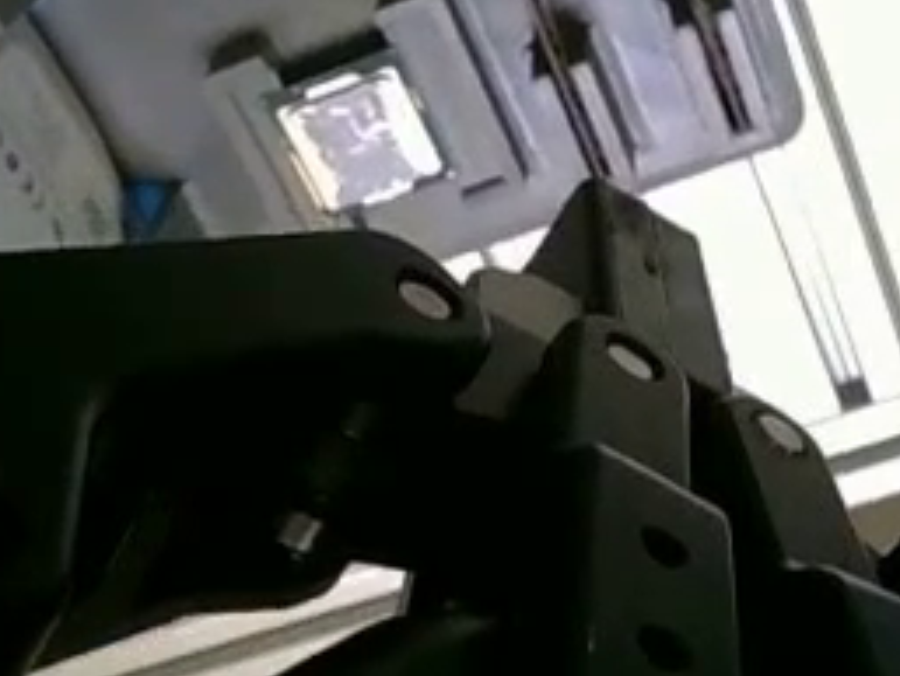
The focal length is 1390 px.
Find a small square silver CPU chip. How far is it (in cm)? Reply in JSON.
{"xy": [358, 134], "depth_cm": 34.4}
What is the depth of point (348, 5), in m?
0.337
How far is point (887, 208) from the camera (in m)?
0.376
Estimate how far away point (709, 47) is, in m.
0.325
